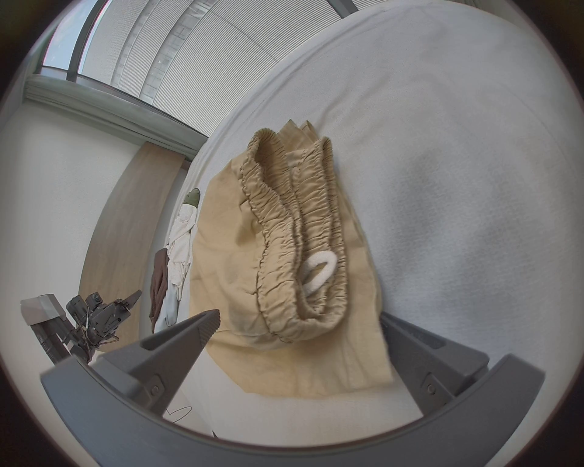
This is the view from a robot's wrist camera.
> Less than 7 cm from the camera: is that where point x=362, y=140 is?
Nope
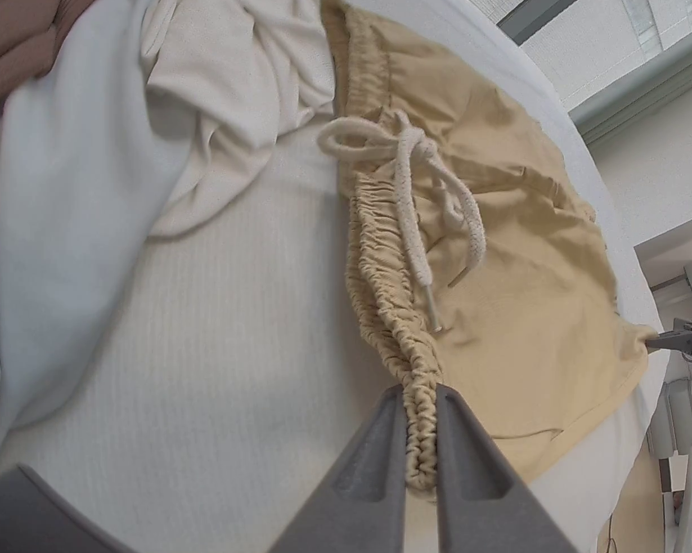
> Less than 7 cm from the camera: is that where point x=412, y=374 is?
Nope
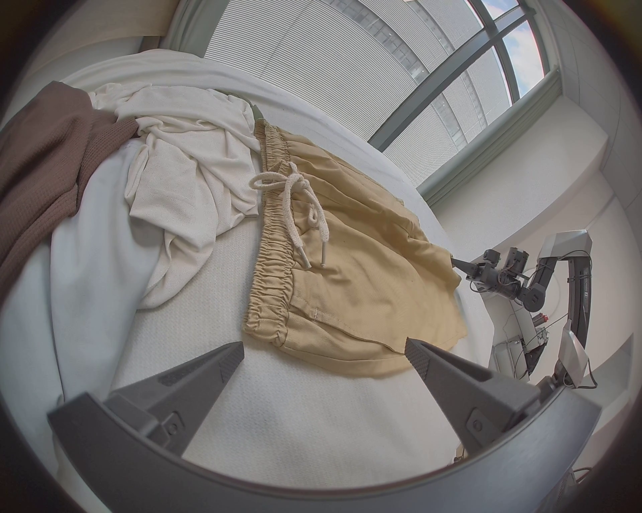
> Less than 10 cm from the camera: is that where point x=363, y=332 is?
Nope
